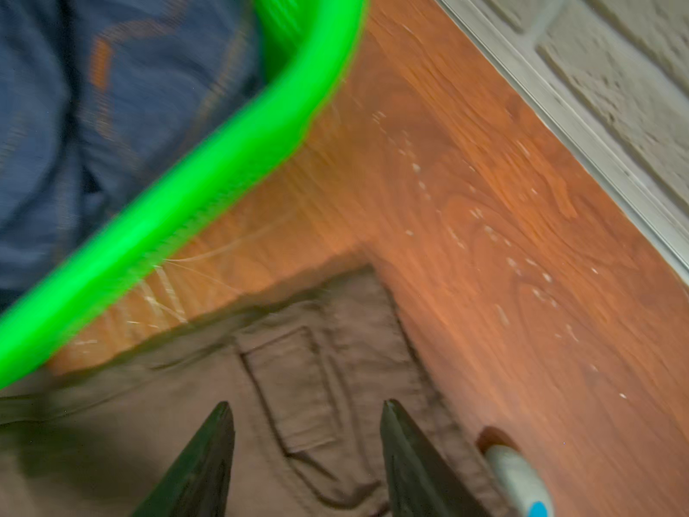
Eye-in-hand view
The distance between the lens and the surface at 521,49 is 0.231 m.
Relative to the surface at 150,221, the surface at 585,475 is further back by 0.073 m.
Relative to the camera, the surface at 87,264 sits at a depth of 0.100 m.
Looking at the surface at 315,262 and the surface at 288,92, what sits nearer the lens is the surface at 288,92.
The surface at 568,158 has a depth from the camera of 0.184 m.
The distance from the surface at 315,262 to the surface at 150,221 is 0.106 m.
Taking depth into account, the surface at 521,49 and the surface at 87,264 are 0.302 m apart.
